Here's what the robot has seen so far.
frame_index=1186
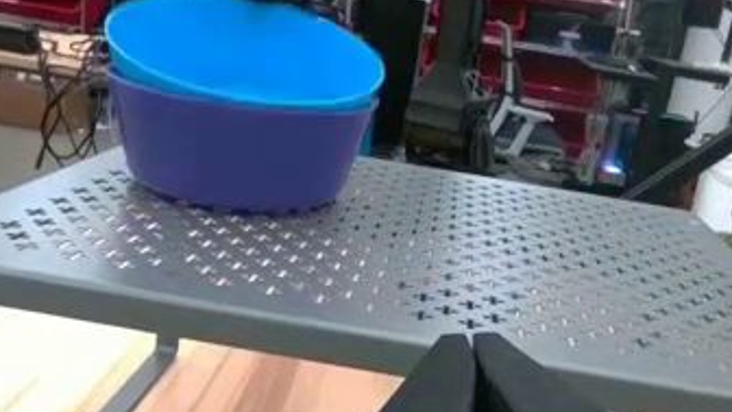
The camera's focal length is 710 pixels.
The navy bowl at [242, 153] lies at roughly 0.3 m from the camera.
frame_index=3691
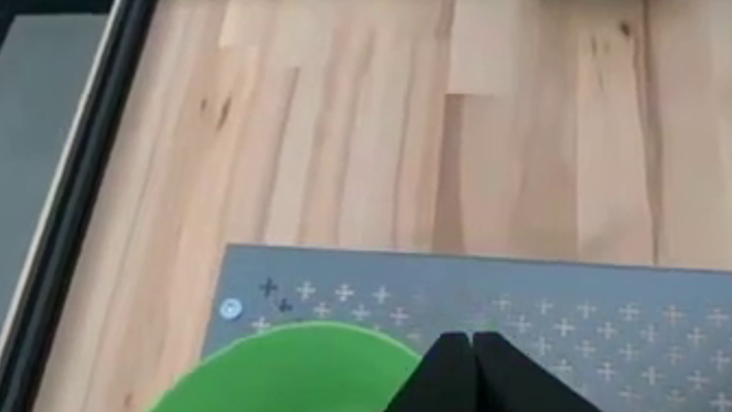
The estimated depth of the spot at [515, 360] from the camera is 0.1 m.
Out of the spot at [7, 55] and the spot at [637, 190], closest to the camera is the spot at [637, 190].
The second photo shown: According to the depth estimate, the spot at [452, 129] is 0.5 m from the camera.
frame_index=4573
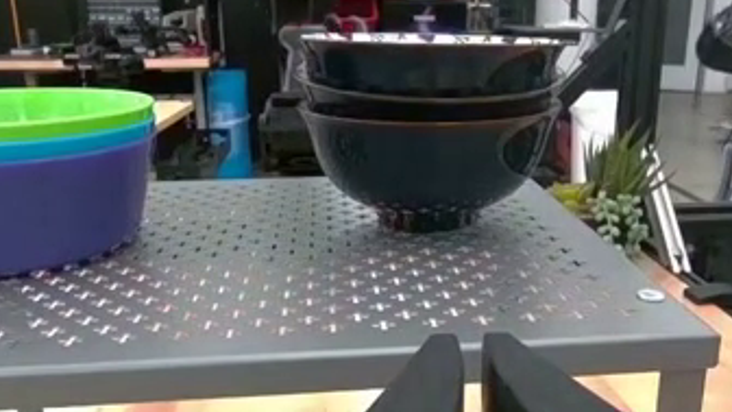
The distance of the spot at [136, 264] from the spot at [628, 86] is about 0.6 m.
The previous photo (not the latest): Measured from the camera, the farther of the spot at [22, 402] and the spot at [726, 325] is the spot at [22, 402].
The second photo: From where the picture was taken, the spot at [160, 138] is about 0.5 m away.
